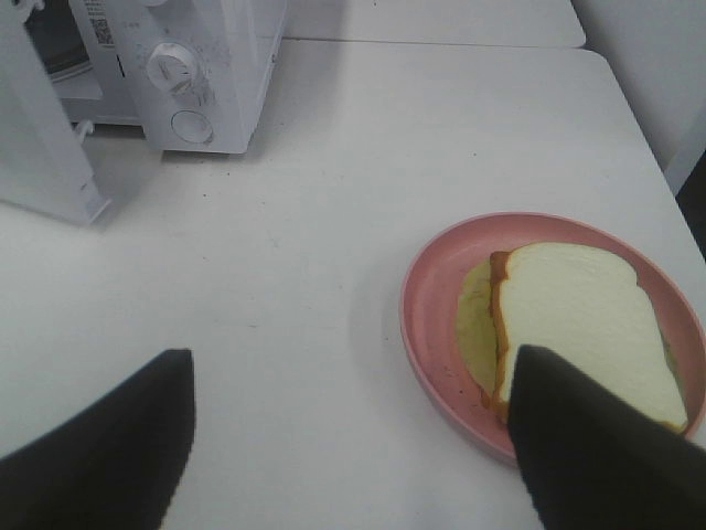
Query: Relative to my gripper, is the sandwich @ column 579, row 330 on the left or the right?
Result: right
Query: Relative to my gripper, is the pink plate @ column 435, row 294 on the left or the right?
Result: right
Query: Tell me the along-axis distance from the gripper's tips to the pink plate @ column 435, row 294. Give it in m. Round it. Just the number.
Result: 0.27
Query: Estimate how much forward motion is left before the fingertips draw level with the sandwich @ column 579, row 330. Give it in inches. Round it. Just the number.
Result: 8
